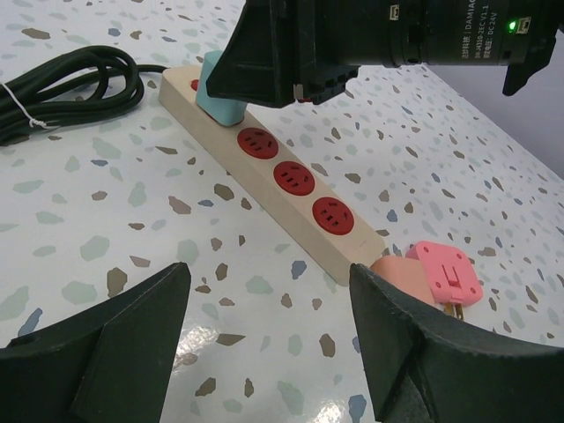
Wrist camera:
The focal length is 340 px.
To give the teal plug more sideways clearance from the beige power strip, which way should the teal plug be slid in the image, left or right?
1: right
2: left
2: left
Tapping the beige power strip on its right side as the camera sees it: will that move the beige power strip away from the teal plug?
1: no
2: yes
1: no
